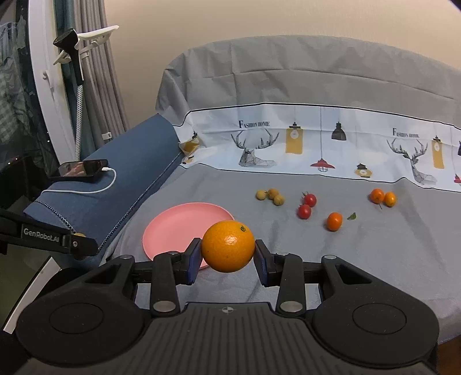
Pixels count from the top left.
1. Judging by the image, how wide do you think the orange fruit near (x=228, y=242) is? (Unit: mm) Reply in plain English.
The orange fruit near (x=228, y=242): about 33 mm.
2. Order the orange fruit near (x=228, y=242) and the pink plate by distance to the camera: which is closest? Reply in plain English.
The closer one is the orange fruit.
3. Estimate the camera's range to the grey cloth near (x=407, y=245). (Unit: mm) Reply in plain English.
Roughly 341 mm.
